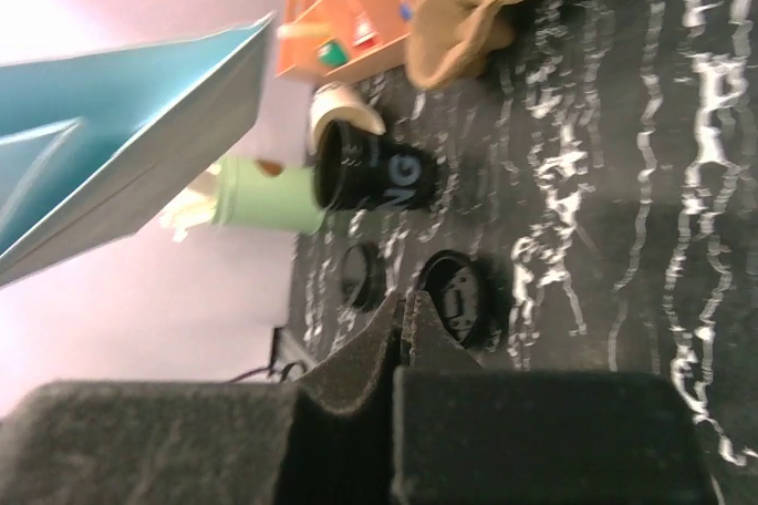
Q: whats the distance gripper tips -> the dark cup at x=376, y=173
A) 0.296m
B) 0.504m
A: A
